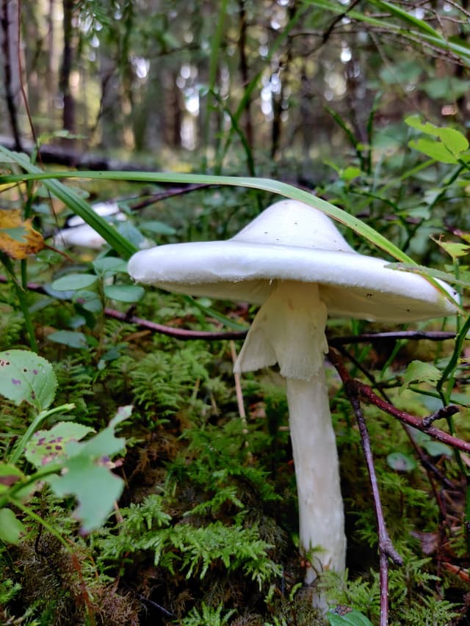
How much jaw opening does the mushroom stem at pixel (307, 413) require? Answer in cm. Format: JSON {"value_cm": 1.3}
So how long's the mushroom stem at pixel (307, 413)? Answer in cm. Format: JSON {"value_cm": 10.9}
